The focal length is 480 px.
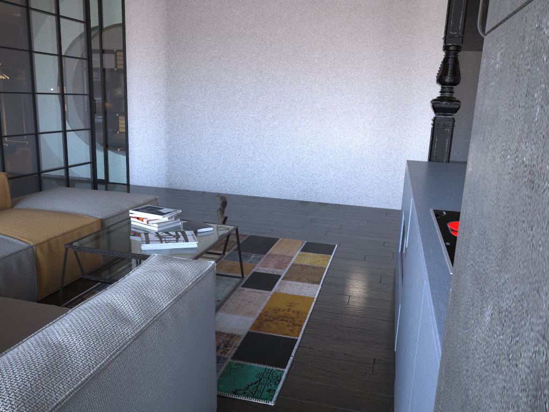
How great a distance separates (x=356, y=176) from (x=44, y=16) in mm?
3696

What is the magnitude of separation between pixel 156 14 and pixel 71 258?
399cm

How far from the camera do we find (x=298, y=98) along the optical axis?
5.73 meters

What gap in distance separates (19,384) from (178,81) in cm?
552

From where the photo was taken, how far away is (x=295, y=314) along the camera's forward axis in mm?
2808

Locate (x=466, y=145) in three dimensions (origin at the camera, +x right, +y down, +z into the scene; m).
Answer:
(4.39, -1.45, 10.86)

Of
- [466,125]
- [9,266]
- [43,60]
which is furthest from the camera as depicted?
[466,125]

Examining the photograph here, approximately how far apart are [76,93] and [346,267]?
135 inches

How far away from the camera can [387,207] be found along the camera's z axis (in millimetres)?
5753

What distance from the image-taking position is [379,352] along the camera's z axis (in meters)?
2.45

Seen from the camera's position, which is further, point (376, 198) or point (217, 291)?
point (376, 198)

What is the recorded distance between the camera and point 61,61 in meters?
4.76

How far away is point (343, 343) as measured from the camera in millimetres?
2522

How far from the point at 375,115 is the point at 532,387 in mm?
5485

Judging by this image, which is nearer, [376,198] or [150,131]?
[376,198]

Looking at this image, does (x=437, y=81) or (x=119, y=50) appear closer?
(x=437, y=81)

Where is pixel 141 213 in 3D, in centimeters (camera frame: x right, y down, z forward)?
(-85, 3, 303)

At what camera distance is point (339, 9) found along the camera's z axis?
5.41 metres

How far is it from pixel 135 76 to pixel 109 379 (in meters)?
5.68

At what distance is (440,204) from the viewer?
2.01 meters

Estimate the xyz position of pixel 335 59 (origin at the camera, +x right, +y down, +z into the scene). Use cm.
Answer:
(72, -174, 554)

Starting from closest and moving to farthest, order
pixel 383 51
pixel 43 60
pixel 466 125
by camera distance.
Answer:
pixel 43 60, pixel 383 51, pixel 466 125

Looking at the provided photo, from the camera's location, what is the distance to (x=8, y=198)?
11.6 ft
